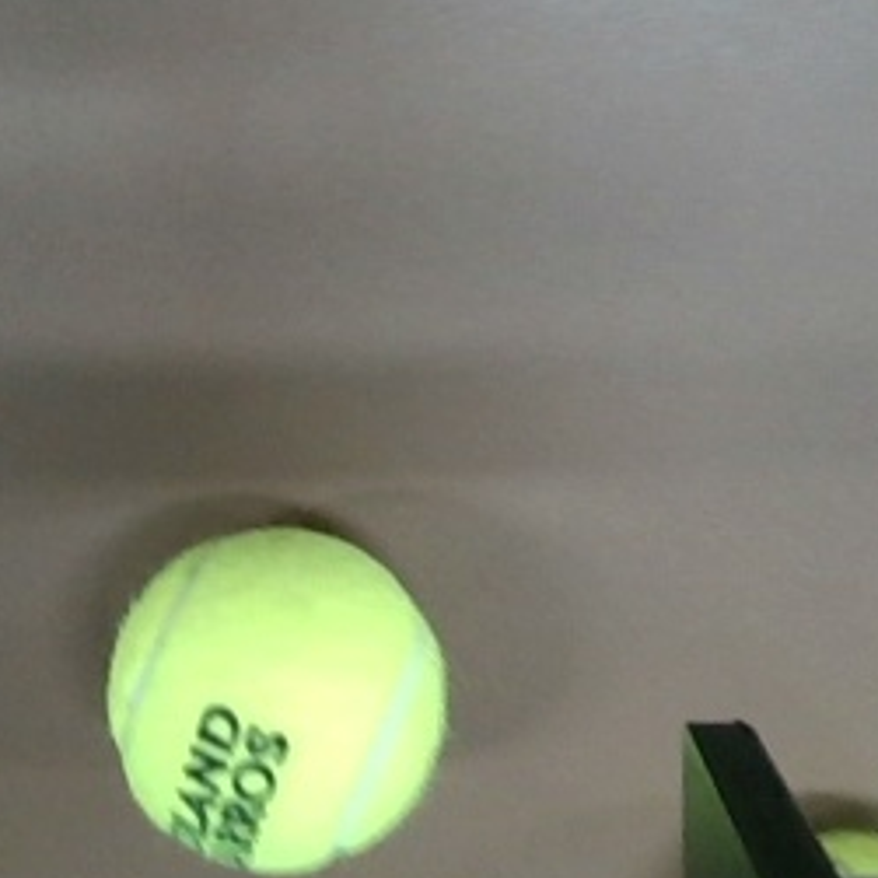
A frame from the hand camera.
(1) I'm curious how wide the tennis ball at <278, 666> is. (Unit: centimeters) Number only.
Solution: 6.6
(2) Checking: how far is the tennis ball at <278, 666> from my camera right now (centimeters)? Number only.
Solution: 25.5
